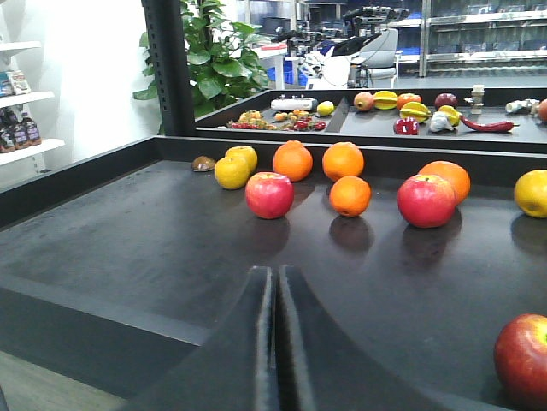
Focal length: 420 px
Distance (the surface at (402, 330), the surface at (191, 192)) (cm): 61.5
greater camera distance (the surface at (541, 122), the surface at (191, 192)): surface at (541, 122)
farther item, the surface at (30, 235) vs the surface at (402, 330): surface at (30, 235)
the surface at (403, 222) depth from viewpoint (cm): 77.3
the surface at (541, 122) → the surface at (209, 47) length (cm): 196.2
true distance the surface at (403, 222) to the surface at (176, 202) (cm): 47.9
